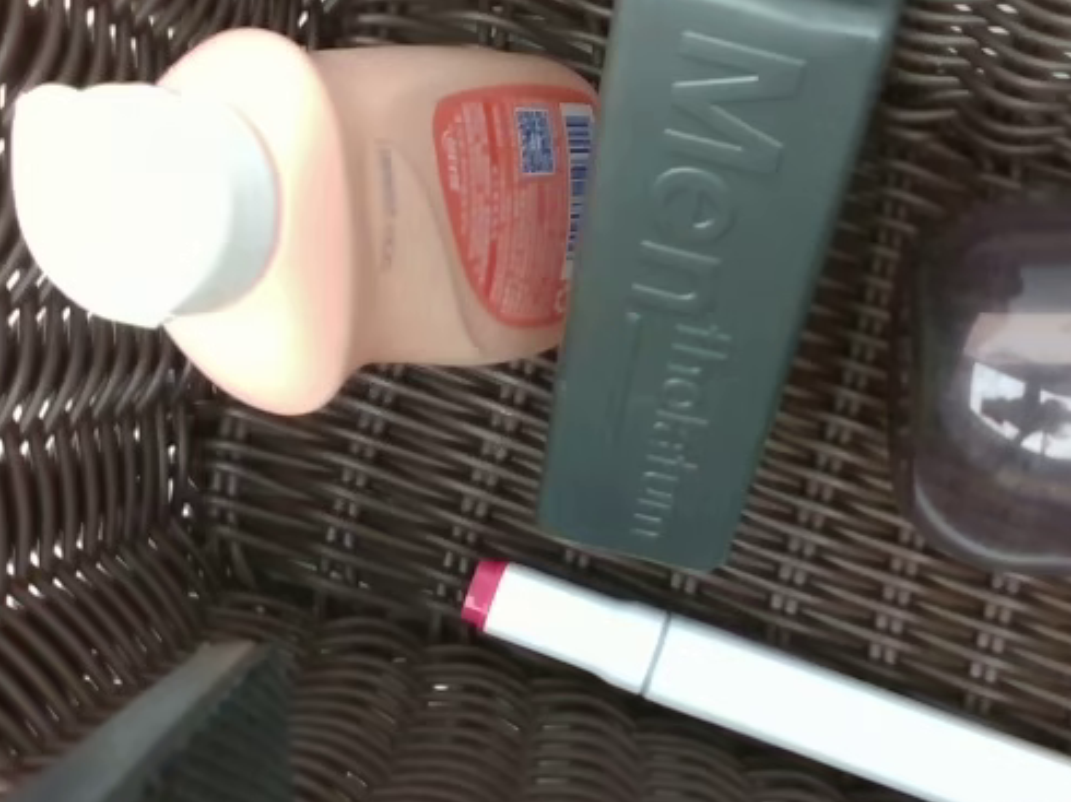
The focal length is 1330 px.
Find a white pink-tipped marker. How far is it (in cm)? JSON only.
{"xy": [803, 709], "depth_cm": 25.0}
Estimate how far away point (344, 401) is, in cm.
26.0
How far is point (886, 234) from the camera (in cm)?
26.3
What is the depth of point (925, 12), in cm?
23.9
